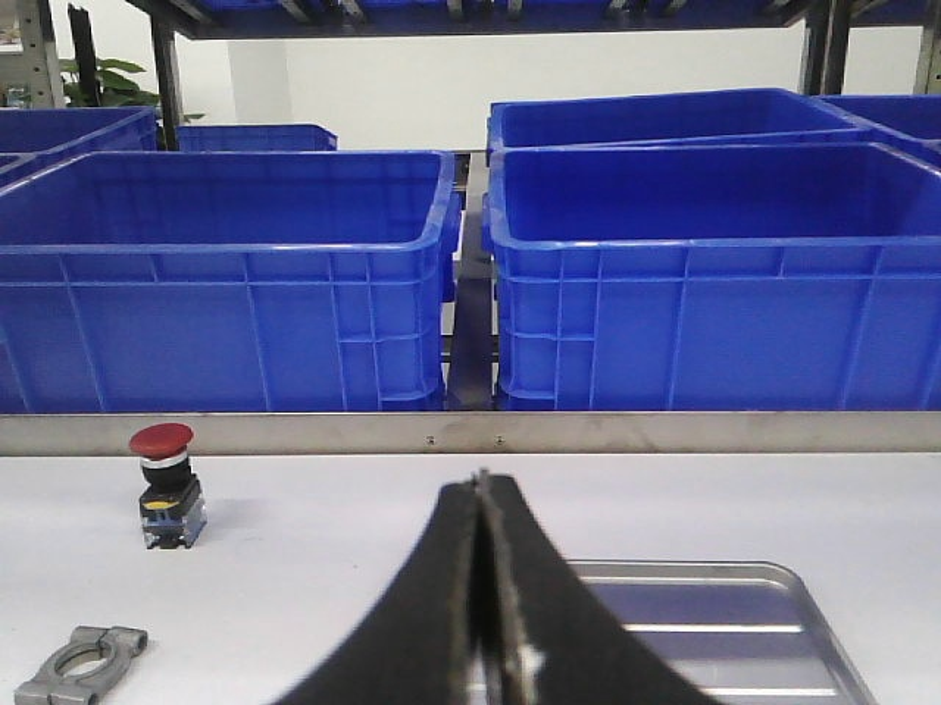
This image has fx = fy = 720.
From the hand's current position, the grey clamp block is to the left.
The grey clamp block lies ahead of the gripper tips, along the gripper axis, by 20.0 centimeters.
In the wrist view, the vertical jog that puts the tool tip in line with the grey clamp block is 21.4 centimeters down.
